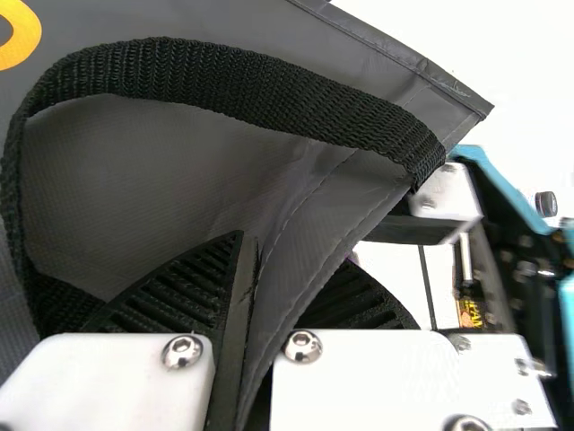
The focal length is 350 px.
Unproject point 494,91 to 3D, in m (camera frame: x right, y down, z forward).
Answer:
(0.435, -0.249, 0.725)

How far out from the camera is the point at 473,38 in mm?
630

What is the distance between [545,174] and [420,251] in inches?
12.81

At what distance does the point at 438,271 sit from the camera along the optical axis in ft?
1.945

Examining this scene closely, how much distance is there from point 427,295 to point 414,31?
43.7 cm

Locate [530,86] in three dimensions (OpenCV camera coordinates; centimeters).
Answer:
(47.6, -24.1, 67.6)

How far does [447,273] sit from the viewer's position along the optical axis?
61.0cm

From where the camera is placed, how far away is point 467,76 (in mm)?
752

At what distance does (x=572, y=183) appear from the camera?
2.076 feet

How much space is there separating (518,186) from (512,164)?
4.6 cm

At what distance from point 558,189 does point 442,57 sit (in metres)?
0.333

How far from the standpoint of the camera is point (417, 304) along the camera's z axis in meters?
0.548

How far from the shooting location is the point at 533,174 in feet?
2.232

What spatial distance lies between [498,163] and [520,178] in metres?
0.052

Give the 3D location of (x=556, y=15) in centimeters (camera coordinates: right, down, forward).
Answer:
(46.2, -33.3, 59.6)

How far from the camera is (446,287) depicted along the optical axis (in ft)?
1.976

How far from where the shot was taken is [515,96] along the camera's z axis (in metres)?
0.697
